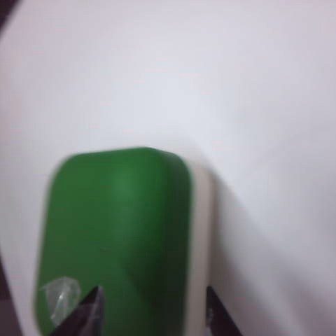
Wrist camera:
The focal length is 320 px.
Q1. How far past the fingertips, in the pointing direction, is the block at (116, 225)?
(A) 4.7 cm
(B) 16.7 cm
(C) 8.9 cm
A1. A

Q2. My fingers vs the block at (116, 225): how far apart, left to right?
(A) 2.2 cm right
(B) 2.2 cm left
A2. B

